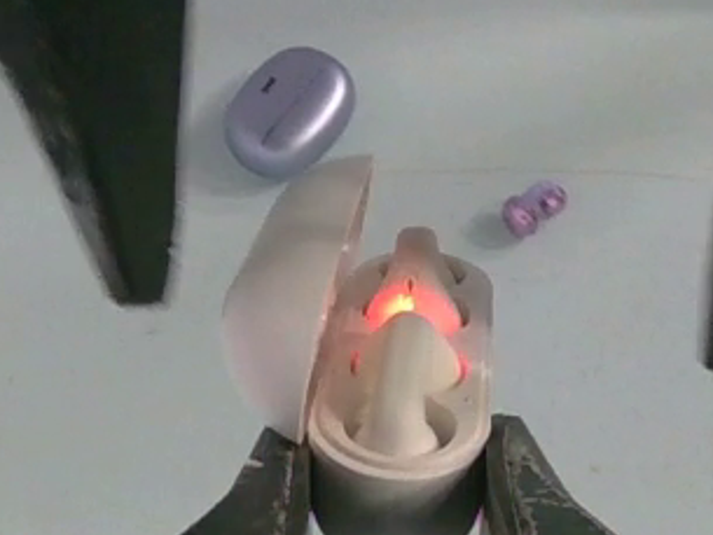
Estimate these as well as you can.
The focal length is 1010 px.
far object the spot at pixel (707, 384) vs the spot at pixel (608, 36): the spot at pixel (608, 36)
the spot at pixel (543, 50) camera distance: 47.6 centimetres
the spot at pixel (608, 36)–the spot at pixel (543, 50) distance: 3.2 centimetres
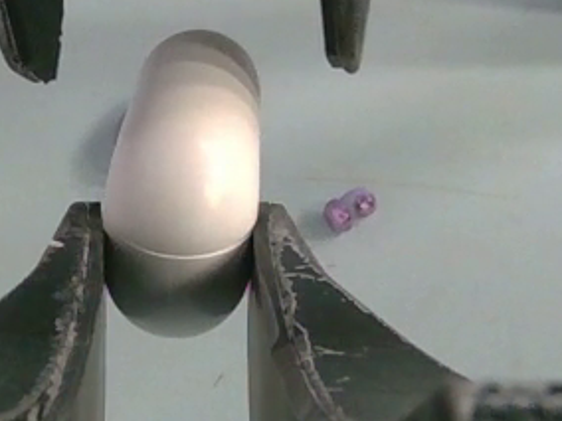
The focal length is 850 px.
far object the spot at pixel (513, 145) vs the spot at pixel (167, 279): the spot at pixel (513, 145)
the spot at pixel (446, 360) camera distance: 43.5 centimetres
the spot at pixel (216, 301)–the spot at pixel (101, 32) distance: 45.2 centimetres
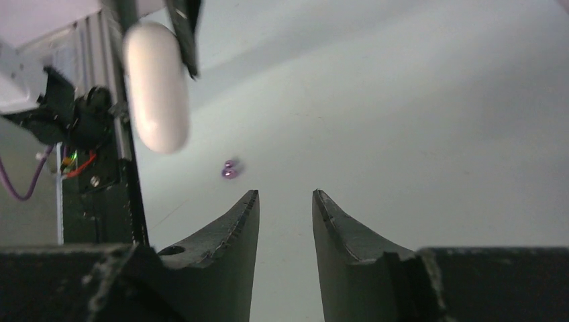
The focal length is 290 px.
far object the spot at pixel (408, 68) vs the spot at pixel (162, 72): the spot at pixel (408, 68)
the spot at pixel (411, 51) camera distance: 45.3 centimetres
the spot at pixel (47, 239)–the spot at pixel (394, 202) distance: 54.2 centimetres
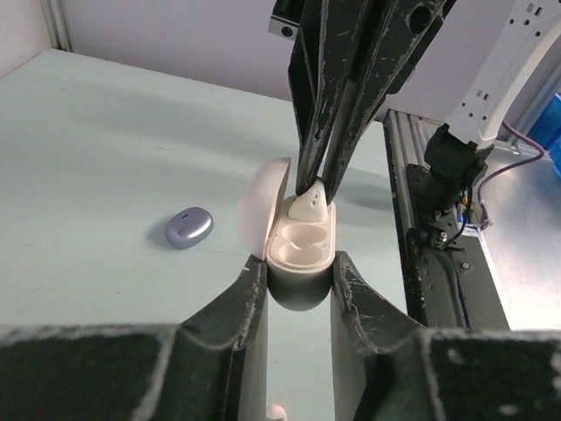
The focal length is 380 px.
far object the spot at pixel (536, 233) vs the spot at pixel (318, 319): the spot at pixel (536, 233)
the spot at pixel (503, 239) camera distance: 60.2 centimetres
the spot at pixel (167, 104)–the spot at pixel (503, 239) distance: 64.4 centimetres
